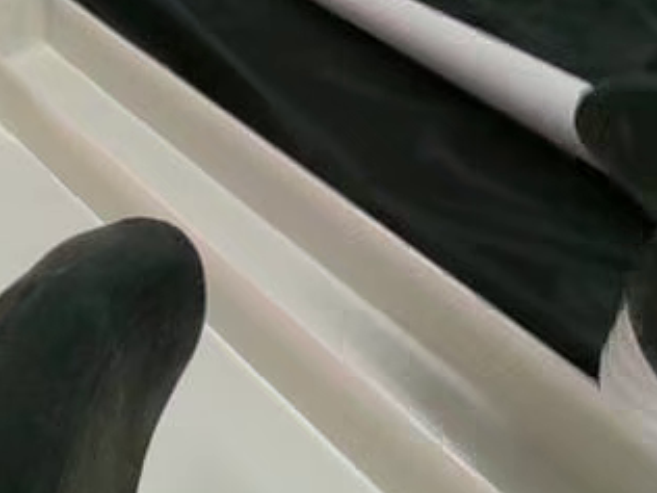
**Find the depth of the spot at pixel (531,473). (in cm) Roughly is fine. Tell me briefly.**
It's roughly 23 cm from the lens.

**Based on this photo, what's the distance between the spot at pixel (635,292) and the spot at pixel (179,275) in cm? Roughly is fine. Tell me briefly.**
Approximately 5 cm.

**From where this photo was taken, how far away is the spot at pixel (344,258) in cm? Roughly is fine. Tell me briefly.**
It's roughly 28 cm from the lens.

